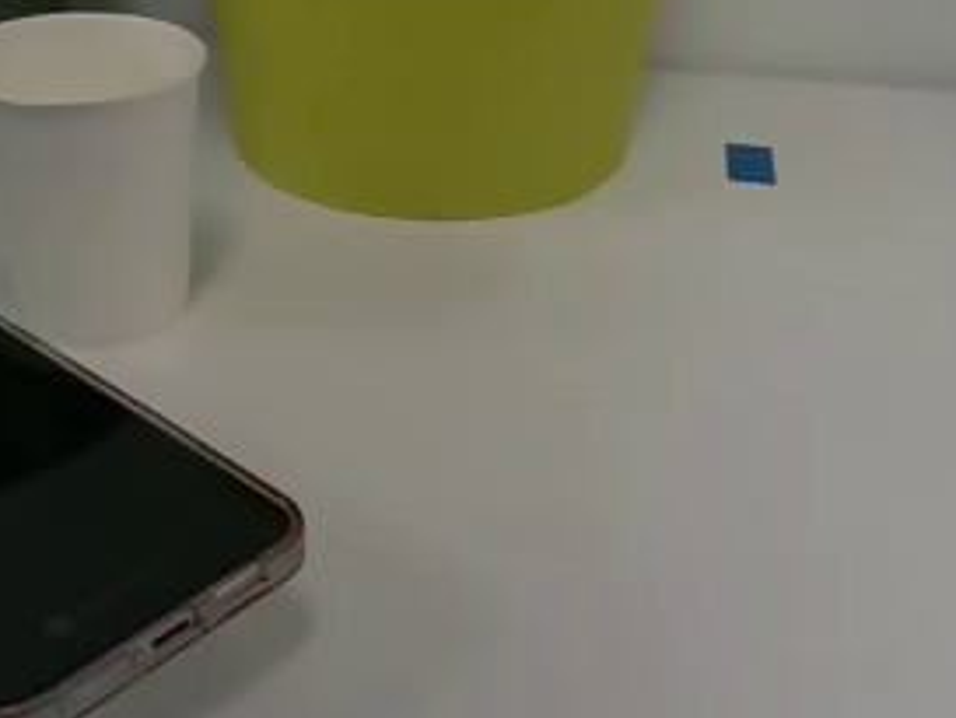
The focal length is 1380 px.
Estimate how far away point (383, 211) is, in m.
0.49
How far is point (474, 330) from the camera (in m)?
0.43
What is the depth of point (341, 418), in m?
0.39
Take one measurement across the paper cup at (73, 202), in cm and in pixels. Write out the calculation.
Physical span ≈ 9.8 cm
Edges: (73, 15), (73, 341)
Span in pixels = 341 − 15 = 326 px
